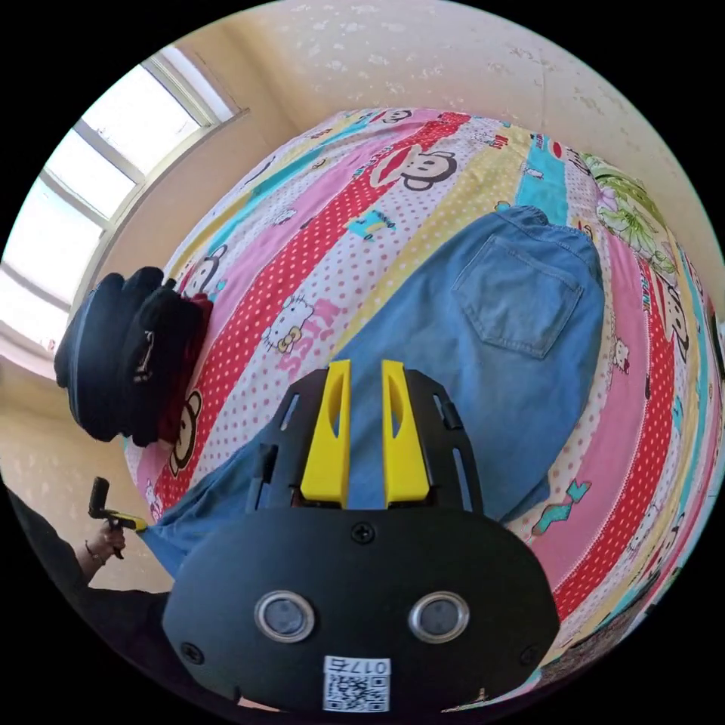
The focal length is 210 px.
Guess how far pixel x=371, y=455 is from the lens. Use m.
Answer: It's about 0.209 m away.
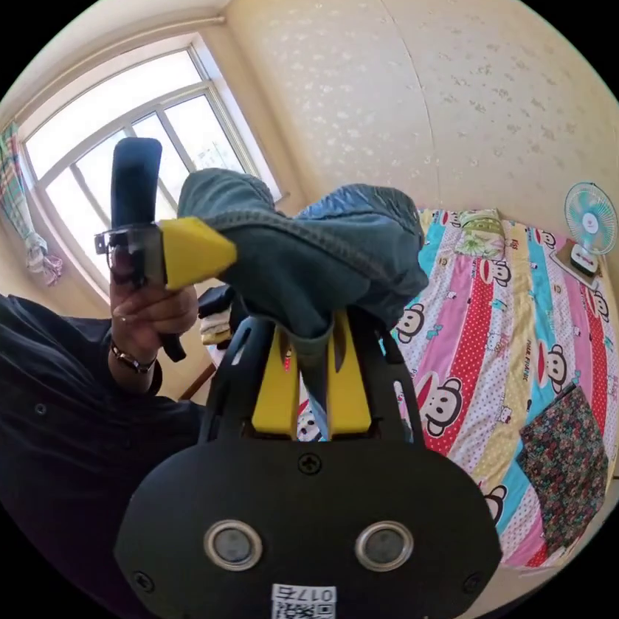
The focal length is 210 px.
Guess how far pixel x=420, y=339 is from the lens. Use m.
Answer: It's about 0.723 m away.
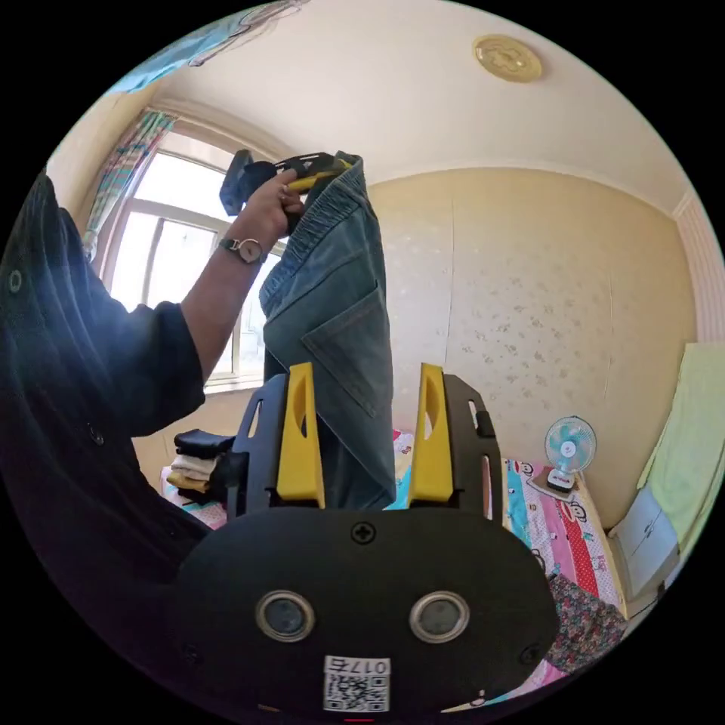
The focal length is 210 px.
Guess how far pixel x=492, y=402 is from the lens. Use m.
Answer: It's about 1.398 m away.
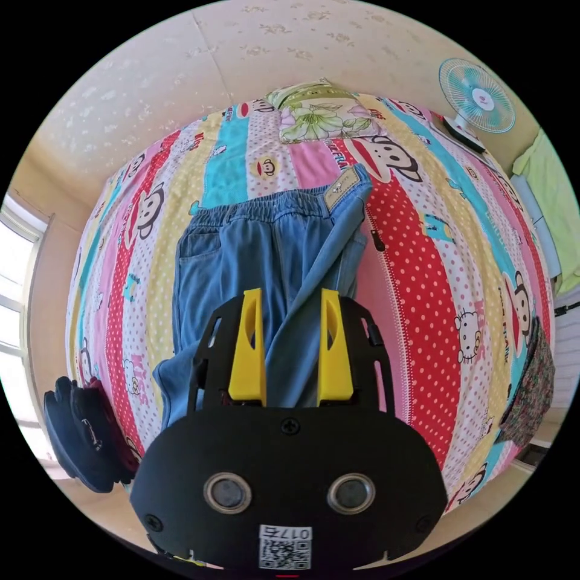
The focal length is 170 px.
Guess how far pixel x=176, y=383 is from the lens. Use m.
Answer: It's about 0.201 m away.
